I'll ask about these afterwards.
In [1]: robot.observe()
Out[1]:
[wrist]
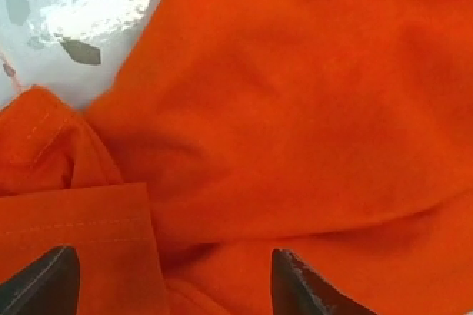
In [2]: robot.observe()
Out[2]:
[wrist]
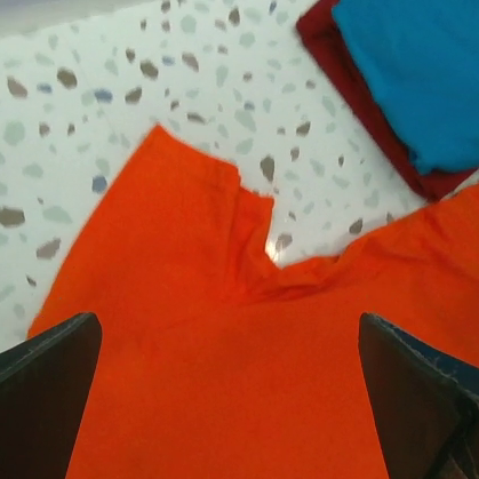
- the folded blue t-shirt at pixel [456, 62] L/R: Right.
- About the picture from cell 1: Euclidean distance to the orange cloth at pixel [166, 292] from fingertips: 0.04 metres.
